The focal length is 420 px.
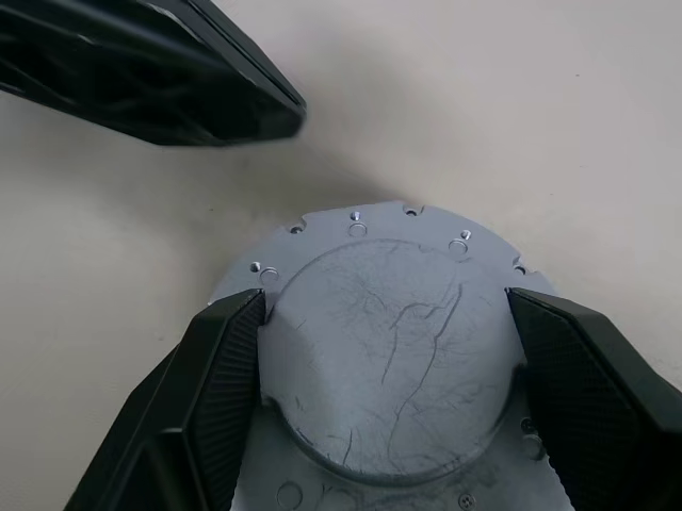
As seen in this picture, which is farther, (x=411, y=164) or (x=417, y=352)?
(x=411, y=164)

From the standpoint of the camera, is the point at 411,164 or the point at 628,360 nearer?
the point at 628,360

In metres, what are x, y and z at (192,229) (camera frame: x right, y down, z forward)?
(-0.052, -0.010, 0.149)

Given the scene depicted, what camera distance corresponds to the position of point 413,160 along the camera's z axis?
16.7 centimetres

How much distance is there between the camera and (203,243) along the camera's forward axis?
14.7 cm

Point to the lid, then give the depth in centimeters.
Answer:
(388, 352), 8.7 centimeters

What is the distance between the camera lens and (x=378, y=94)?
0.604 ft

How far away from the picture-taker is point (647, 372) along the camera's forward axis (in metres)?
0.063

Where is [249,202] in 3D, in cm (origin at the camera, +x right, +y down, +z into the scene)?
(-3.3, -2.1, 15.6)

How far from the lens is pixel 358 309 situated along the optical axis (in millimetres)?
92

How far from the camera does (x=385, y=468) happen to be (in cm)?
7.5

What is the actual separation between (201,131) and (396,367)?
6.5 centimetres

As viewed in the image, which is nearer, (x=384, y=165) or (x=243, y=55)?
(x=243, y=55)

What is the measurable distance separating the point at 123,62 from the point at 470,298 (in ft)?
0.274

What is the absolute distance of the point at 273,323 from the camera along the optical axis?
0.300 feet

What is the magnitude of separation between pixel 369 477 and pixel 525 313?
0.149 ft

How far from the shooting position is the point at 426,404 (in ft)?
0.266

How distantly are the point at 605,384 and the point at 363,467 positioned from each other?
0.137 feet
